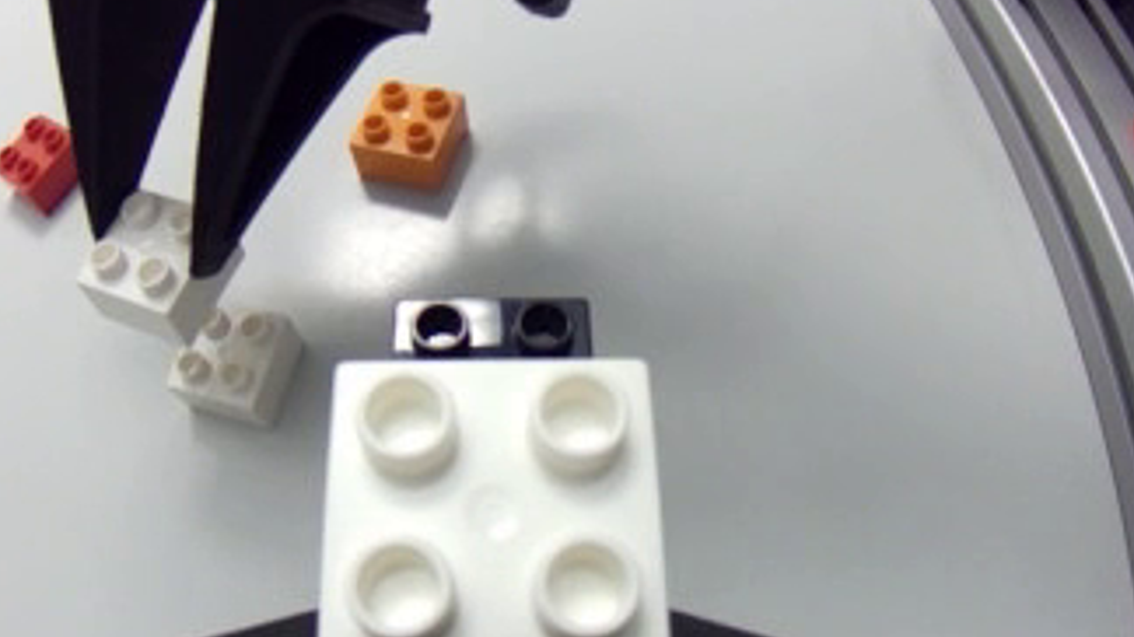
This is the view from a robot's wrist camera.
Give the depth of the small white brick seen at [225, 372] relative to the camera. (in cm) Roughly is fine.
23 centimeters
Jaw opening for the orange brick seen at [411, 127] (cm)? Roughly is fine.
4 centimeters
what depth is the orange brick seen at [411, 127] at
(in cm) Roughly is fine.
26 centimeters
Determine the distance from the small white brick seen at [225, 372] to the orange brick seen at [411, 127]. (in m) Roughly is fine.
0.10 meters
